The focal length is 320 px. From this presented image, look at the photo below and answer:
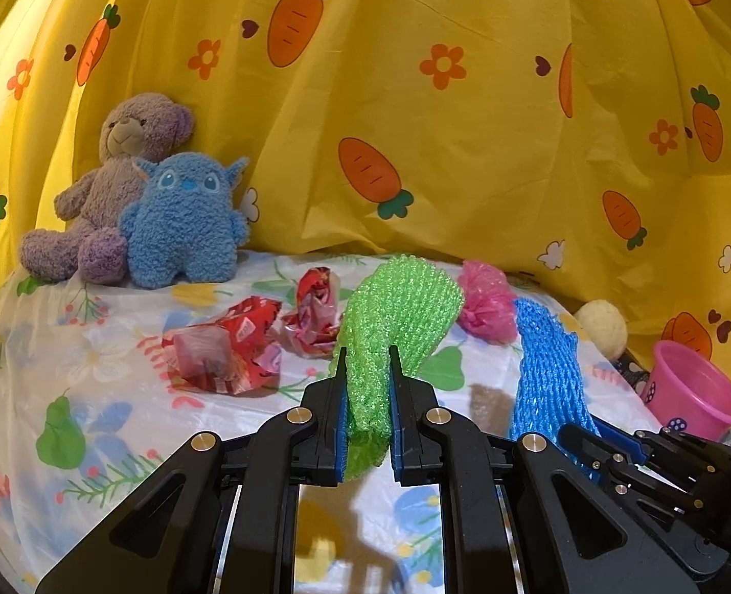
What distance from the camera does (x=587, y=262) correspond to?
544 mm

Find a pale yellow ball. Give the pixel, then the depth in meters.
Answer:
[603,328], 0.472 meters

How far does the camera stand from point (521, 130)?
0.374 meters

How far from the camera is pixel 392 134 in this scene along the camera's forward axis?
0.464 metres

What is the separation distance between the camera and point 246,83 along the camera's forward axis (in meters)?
0.372

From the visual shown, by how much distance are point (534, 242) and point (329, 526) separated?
1.637 feet

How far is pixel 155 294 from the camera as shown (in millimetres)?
337

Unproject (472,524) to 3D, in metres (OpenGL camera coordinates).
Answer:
(0.020, -0.043, -0.044)

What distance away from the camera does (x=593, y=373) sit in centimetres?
36.3

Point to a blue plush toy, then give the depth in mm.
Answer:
(184, 226), 356 mm

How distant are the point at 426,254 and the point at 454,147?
200 mm

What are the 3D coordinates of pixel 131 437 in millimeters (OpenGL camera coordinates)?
(-191, -118, -181)

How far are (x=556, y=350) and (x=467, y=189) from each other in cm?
34.2

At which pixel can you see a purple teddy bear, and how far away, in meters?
(112,185), 0.370 meters

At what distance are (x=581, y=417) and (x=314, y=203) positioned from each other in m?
0.441

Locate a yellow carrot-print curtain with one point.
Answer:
(450, 134)

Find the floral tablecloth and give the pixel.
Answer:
[92,364]

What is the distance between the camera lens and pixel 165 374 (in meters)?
0.251

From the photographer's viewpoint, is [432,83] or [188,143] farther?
[188,143]

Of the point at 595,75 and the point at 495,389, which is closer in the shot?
the point at 495,389

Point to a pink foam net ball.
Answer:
(485,303)

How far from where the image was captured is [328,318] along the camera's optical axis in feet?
1.052

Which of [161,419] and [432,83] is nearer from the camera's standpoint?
[161,419]
